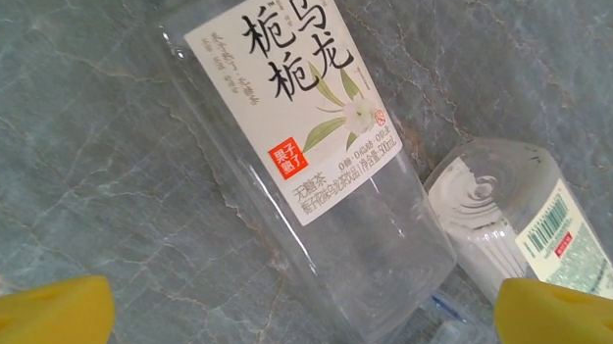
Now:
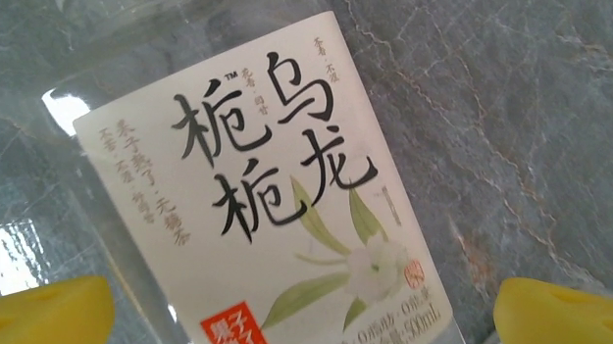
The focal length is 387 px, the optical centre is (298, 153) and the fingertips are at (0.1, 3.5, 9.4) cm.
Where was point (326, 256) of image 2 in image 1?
[332, 107]
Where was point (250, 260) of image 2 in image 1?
[292, 111]
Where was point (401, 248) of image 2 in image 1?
[371, 103]
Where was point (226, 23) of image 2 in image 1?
out of view
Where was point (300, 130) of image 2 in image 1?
[310, 35]
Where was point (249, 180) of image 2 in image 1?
[287, 65]
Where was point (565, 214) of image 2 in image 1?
[461, 100]
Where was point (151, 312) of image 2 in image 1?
[236, 151]
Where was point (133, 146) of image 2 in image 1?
[222, 48]
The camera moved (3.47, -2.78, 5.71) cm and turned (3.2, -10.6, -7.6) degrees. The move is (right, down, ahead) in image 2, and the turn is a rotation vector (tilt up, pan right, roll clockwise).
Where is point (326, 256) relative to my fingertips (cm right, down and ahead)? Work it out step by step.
Same point in image 1: (332, 107)
Lens distortion: small
With the camera's turn undone = (332, 107) rotated by (-3.2, 10.6, 7.6) degrees = (410, 137)
Parallax in y = 137 - 256 = -119 px
Pixels from centre = 137 - 153 = -16 px
Depth = (focal length * move down - pixels from centre * move ahead) / parallax = (387 * (-2.78) - (-16) * 5.71) / (-119) = (-1075.86 - (-91.36)) / (-119) = -984.5 / (-119) = 8.3 cm
Right of the camera = (x - centre x) * depth / focal length = (326 - 298) * 8.3 / 387 = 0.6 cm
Down from the camera = (y - centre y) * depth / focal length = (256 - 153) * 8.3 / 387 = 2.2 cm
From the fingertips = (right, down, depth) - fingertips = (0.6, 2.2, 8.3) - (0.1, 3.5, 9.4) = (0.5, -1.3, -1.1) cm
If I closed now, would that point be between the fingertips? maybe
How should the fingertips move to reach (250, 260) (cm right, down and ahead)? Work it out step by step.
Same point in image 1: (292, 111)
Lens distortion: small
With the camera's turn undone = (292, 111) rotated by (-3.2, 10.6, 7.6) degrees = (368, 137)
Parallax in y = 137 - 260 = -123 px
Pixels from centre = 137 - 153 = -16 px
Depth = (focal length * move down - pixels from centre * move ahead) / parallax = (387 * (-2.78) - (-16) * 5.71) / (-123) = (-1075.86 - (-91.36)) / (-123) = -984.5 / (-123) = 8.0 cm
Right of the camera = (x - centre x) * depth / focal length = (250 - 298) * 8.0 / 387 = -1.0 cm
Down from the camera = (y - centre y) * depth / focal length = (260 - 153) * 8.0 / 387 = 2.2 cm
From the fingertips = (right, down, depth) - fingertips = (-1.0, 2.2, 8.0) - (0.1, 3.5, 9.4) = (-1.1, -1.3, -1.4) cm
If I closed now, would that point be between the fingertips? maybe
